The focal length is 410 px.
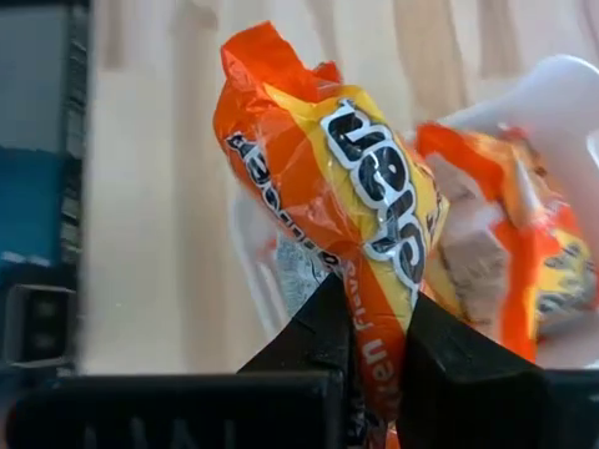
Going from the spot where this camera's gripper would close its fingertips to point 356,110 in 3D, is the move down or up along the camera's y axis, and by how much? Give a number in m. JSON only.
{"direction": "up", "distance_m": 0.040}

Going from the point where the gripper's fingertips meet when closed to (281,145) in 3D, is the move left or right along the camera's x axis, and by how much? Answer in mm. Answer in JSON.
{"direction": "left", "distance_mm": 23}

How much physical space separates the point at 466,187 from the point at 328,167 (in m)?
0.138

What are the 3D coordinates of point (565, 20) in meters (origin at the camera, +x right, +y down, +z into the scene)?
(0.194, -0.149, 0.277)

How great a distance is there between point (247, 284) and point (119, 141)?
0.451 ft

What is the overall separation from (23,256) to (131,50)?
0.532ft

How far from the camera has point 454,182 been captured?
0.627 feet

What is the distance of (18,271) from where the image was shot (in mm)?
237

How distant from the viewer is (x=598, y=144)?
7.68 inches

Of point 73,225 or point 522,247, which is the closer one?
point 522,247

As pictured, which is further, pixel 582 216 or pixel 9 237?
pixel 9 237

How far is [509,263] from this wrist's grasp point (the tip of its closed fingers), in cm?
9.4

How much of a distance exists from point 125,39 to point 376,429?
328 millimetres

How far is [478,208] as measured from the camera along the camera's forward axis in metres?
0.181

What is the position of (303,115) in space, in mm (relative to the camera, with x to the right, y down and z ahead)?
(1, -21, 77)

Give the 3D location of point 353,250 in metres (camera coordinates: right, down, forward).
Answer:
(0.010, 0.005, 0.072)

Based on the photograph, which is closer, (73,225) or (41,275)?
(41,275)

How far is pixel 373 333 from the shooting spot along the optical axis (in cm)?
7.1

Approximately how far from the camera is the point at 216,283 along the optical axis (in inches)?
10.25

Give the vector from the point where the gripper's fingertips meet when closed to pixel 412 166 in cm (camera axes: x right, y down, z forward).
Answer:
(0.2, -2.9, -3.1)

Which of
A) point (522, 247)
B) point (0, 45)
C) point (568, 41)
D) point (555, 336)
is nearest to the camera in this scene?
point (522, 247)

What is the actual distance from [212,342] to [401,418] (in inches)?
7.50

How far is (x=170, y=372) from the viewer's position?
0.253 meters

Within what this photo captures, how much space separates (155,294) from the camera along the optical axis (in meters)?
0.264

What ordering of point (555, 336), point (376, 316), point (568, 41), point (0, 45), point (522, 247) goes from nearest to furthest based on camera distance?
point (376, 316) → point (522, 247) → point (555, 336) → point (568, 41) → point (0, 45)

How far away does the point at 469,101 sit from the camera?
270 millimetres
